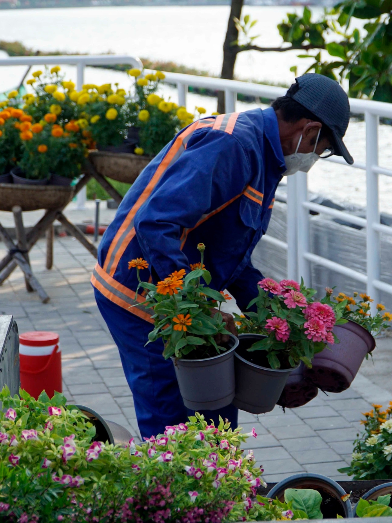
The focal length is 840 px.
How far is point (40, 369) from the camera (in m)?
3.945
